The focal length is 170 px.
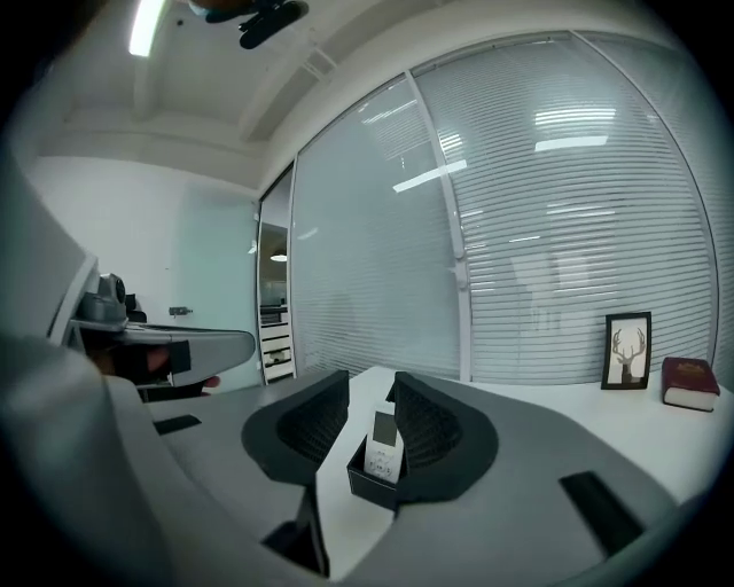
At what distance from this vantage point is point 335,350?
2.879ft

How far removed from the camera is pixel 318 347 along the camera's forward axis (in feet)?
3.192

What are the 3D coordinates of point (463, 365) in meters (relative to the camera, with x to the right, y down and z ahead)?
(0.310, 0.248, 0.495)

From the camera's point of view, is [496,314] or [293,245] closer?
[496,314]

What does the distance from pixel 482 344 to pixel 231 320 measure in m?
2.079

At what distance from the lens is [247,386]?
5.099 feet

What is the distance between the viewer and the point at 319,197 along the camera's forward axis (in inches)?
38.30

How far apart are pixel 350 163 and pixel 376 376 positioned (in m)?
1.038

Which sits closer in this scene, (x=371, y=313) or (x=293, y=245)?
(x=371, y=313)

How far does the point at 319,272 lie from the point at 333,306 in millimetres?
219

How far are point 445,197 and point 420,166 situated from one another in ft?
0.610

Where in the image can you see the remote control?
(384, 444)

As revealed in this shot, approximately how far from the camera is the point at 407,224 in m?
0.627

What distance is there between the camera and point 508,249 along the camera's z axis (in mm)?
427

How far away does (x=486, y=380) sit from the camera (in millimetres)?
457

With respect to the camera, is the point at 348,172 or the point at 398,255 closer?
the point at 398,255

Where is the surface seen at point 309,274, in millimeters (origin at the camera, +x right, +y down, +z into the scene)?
(-359, -87, 1017)

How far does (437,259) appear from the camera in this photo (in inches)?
22.14
